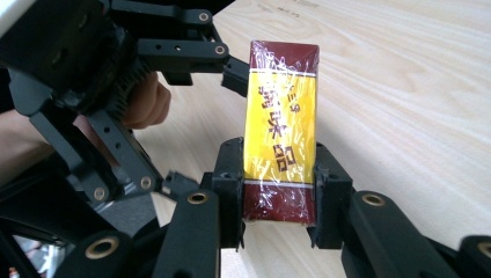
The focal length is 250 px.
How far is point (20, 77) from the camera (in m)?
0.126
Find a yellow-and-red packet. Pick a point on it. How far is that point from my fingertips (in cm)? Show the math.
Where the fingertips would meet: at (265, 153), depth: about 11.2 cm
Yellow-and-red packet: at (281, 95), depth: about 9.1 cm
Forward = object depth - fingertip depth = 9.1 - 11.2 = -2.1 cm
Right of the fingertips: about 0.5 cm
Down from the fingertips: about -2.2 cm
Straight-line distance = sqrt(forward^2 + right^2 + down^2) = sqrt((-2.1)^2 + 0.5^2 + (-2.2)^2) = 3.1 cm
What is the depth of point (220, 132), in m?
0.260
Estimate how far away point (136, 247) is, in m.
0.061
